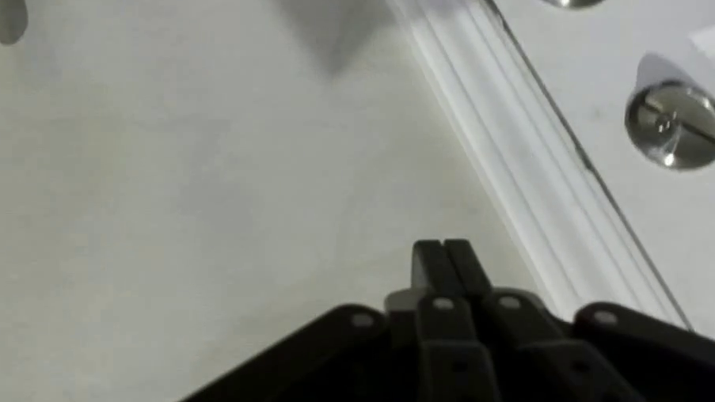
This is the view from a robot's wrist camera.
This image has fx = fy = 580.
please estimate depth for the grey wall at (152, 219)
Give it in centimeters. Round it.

36

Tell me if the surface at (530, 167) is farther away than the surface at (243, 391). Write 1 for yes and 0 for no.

1

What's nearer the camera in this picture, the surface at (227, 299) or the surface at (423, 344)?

surface at (423, 344)

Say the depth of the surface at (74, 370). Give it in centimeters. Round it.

32

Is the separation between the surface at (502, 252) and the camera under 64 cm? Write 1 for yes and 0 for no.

1

